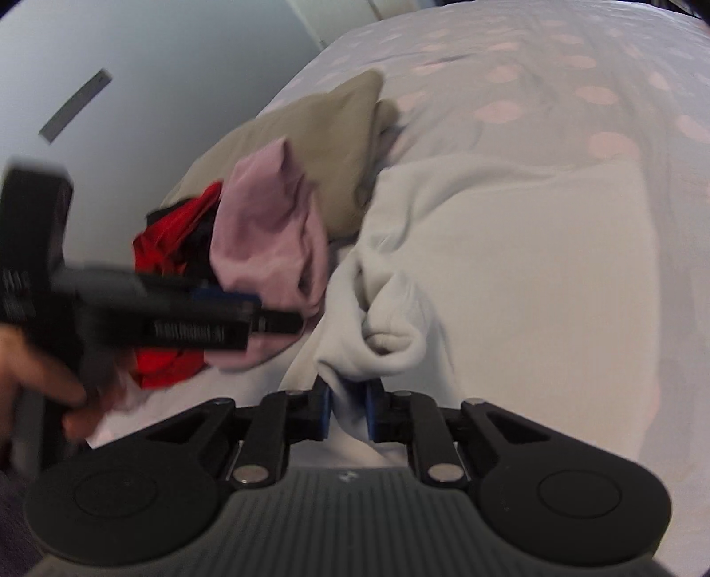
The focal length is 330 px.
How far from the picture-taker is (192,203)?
1.449 ft

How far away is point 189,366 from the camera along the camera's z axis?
389 millimetres

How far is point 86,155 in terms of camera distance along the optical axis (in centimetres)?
103.4

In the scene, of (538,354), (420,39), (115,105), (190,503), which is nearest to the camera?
(190,503)

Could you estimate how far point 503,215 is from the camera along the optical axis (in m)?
0.277

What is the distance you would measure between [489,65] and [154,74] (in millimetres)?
1577

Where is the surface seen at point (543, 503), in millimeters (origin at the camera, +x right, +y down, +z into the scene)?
(35, 37, 45)

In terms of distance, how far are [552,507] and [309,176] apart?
15.71 inches

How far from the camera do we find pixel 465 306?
259mm

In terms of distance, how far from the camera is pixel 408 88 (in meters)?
0.535

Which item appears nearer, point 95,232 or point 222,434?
point 222,434

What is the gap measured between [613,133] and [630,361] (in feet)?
0.994

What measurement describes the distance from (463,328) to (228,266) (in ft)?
0.809

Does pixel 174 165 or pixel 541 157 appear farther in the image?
pixel 174 165

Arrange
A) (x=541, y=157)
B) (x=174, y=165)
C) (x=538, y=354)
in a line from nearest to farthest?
1. (x=538, y=354)
2. (x=541, y=157)
3. (x=174, y=165)

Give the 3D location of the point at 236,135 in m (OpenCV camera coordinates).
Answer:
(-0.222, -0.319, 0.560)

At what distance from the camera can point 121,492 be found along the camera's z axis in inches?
1.74

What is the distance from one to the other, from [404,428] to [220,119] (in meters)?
1.941

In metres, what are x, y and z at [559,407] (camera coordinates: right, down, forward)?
(0.147, 0.075, 0.193)

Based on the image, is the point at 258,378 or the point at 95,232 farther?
the point at 95,232

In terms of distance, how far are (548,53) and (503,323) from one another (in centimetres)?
59.1

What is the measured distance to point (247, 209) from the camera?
33.8 cm

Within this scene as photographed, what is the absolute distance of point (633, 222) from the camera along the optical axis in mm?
223
